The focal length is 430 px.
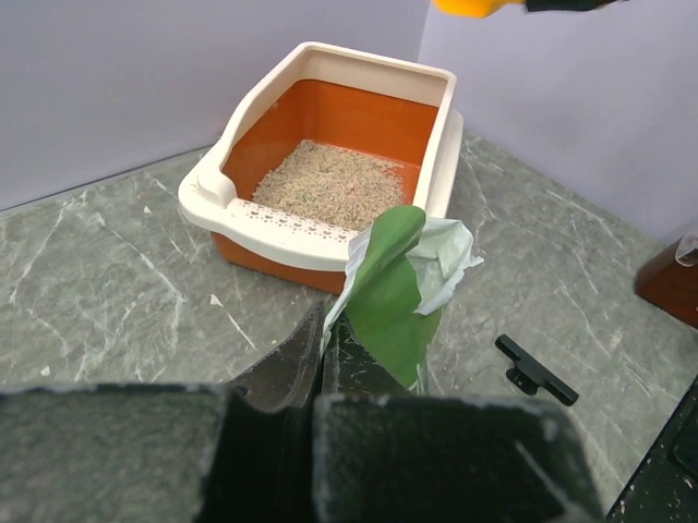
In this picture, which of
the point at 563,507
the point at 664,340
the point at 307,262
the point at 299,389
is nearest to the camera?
the point at 563,507

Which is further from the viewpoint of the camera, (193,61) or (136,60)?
(193,61)

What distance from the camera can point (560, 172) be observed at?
2.551 feet

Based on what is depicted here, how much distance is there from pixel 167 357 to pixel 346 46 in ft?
2.09

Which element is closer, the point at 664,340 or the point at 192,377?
the point at 192,377

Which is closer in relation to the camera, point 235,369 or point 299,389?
point 299,389

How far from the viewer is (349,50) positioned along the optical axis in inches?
24.61

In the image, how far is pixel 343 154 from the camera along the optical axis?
0.72m

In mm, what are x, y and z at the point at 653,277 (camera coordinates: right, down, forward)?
(399, 17, 550)

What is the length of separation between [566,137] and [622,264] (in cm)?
25.7

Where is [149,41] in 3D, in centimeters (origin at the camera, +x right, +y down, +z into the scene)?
(-27.2, -30.6, 58.1)

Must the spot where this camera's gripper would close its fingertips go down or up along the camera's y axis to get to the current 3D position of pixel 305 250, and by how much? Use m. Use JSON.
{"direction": "up", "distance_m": 0.032}

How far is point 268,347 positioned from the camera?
1.523ft

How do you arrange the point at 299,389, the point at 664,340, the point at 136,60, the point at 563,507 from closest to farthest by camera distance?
the point at 563,507, the point at 299,389, the point at 664,340, the point at 136,60

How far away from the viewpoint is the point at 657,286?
55.0 cm

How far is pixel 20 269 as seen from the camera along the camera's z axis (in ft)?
1.65

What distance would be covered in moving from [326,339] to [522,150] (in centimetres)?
82.1

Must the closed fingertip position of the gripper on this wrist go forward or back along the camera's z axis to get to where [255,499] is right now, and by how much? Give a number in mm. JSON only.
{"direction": "back", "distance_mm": 100}

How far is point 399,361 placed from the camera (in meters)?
0.19

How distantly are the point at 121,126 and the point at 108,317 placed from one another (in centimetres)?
31.5

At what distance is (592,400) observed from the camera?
1.499 feet

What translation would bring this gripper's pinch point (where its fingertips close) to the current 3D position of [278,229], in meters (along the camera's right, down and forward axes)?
(-0.063, -0.053, 0.281)

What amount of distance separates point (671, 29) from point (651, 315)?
389mm

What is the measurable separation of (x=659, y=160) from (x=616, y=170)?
0.06 m

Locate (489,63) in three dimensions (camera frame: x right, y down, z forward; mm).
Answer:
(266, -377, 796)

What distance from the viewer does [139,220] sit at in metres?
0.58

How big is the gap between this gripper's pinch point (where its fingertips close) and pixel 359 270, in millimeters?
19
